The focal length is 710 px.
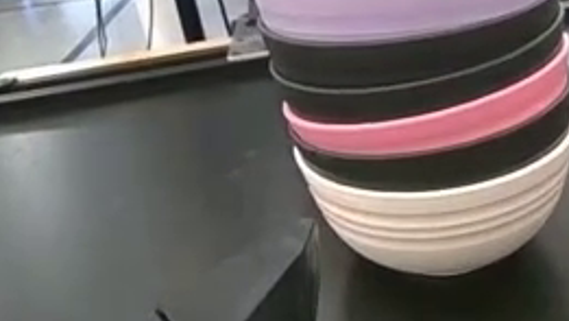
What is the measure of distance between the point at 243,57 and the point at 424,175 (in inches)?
19.17

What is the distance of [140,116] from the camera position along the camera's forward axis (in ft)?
2.29

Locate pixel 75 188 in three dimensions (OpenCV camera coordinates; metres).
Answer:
(-0.157, 0.021, 0.581)

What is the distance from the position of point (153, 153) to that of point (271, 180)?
134 millimetres

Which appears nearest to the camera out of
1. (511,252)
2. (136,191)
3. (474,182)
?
(474,182)

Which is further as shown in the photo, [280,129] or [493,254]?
[280,129]

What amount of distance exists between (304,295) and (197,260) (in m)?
0.36

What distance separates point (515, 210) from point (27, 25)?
5.63 m

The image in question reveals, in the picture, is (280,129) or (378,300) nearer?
(378,300)

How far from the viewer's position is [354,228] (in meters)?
0.34

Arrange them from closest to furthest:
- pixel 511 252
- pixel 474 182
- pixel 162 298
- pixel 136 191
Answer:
pixel 474 182
pixel 511 252
pixel 162 298
pixel 136 191

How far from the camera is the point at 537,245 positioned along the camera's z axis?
1.256 feet

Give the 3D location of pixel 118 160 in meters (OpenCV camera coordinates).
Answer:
(-0.132, -0.001, 0.614)

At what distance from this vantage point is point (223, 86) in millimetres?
733

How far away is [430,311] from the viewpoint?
0.36 metres

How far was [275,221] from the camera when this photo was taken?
0.47m

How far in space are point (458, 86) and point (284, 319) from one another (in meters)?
0.22

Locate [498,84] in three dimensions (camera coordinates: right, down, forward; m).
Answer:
(0.091, -0.033, 0.291)

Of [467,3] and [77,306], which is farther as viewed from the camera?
[77,306]

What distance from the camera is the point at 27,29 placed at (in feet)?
17.60

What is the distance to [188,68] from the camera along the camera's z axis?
2.555ft

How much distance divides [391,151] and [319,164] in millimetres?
46

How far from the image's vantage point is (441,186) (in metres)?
0.31
